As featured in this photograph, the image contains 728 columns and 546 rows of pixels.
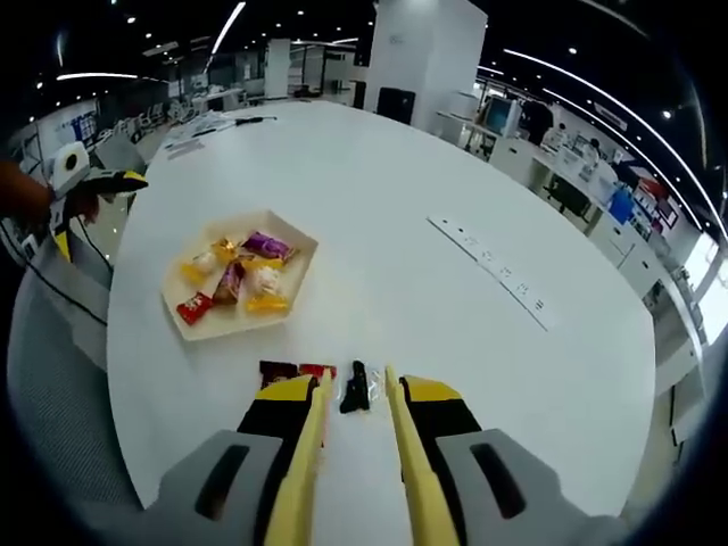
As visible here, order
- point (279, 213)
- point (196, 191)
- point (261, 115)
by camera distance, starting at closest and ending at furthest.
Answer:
point (279, 213) < point (196, 191) < point (261, 115)

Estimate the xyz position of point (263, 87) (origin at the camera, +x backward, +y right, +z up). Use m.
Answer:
(-4.304, -2.454, 4.696)

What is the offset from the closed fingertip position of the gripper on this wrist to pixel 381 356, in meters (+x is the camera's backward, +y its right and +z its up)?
(-0.116, 0.010, -0.032)

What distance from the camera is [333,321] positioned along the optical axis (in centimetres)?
26.6

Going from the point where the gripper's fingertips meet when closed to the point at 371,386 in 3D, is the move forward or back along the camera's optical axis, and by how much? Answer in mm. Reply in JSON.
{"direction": "forward", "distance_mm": 92}

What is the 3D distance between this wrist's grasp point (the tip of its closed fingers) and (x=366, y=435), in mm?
109

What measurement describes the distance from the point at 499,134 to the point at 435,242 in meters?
2.19

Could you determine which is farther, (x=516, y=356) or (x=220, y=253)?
(x=220, y=253)

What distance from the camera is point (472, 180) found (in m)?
0.64

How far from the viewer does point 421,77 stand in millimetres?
2000

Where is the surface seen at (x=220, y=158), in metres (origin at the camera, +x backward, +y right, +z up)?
(-0.568, -0.420, 0.344)

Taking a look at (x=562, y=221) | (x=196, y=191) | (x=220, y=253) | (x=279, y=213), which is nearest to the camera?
(x=220, y=253)

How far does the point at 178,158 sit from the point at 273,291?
29.98 inches

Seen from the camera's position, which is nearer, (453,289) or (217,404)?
(217,404)

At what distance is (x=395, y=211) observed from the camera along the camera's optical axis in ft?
1.44

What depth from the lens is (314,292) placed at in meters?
0.29

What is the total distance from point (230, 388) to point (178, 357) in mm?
78

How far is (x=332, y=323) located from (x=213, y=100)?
5.95m

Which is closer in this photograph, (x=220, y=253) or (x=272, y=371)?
(x=272, y=371)

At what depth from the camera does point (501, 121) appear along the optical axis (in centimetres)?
164.7

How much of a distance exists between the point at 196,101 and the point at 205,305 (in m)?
5.99

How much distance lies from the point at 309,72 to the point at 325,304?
6.97 m

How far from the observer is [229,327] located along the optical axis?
0.24 meters

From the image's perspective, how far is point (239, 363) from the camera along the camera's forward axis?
21.5cm

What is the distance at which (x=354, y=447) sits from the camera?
175 mm

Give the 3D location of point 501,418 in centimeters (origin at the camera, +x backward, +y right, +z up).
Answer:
(-19.8, 15.5, -16.0)

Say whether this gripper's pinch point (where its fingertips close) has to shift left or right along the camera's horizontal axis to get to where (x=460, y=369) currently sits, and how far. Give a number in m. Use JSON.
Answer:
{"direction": "right", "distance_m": 0.100}
